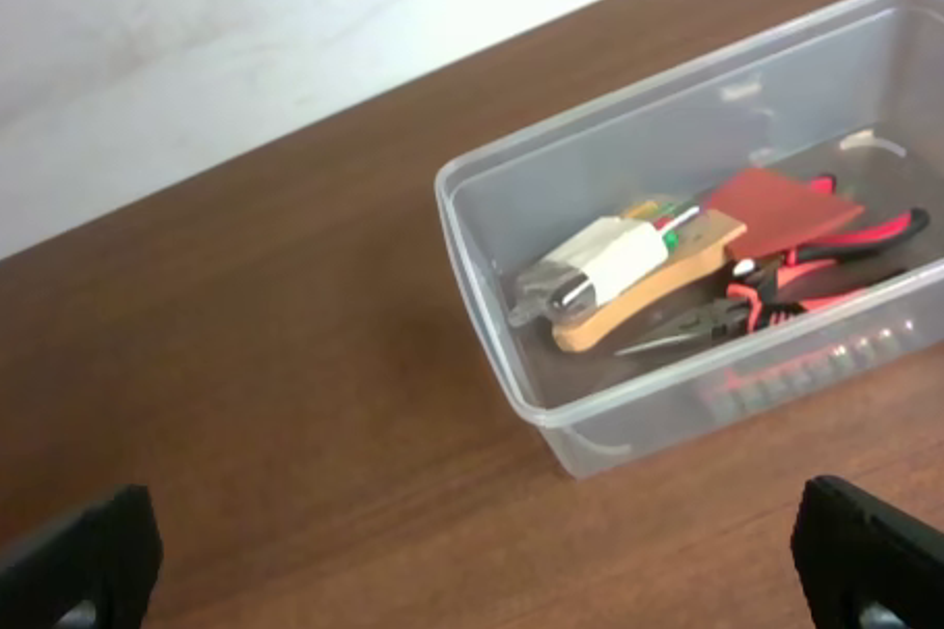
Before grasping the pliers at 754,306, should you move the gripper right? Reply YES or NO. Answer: YES
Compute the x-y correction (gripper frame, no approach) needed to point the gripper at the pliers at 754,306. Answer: 6.1 inches right, 4.4 inches down
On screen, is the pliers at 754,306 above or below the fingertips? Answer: above
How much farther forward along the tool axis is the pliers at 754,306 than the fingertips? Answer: 10.5 inches
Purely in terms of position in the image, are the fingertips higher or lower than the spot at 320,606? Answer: higher
